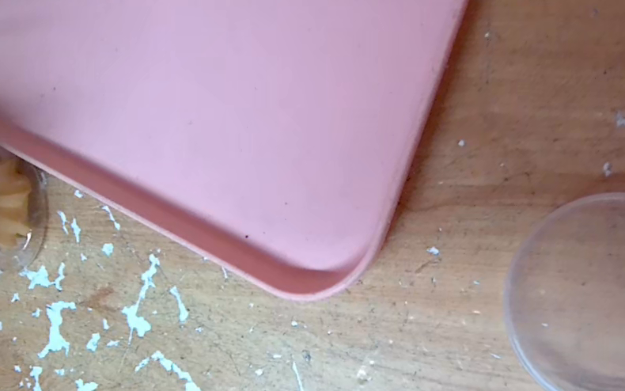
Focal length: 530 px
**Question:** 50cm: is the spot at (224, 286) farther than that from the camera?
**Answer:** no

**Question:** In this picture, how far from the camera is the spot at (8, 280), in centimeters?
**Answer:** 29.1cm

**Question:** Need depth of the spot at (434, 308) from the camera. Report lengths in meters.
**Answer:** 0.185m

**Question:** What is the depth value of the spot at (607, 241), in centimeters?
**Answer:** 16.0cm

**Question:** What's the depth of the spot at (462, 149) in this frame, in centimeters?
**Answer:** 18.3cm

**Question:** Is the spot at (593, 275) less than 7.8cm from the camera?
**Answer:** no

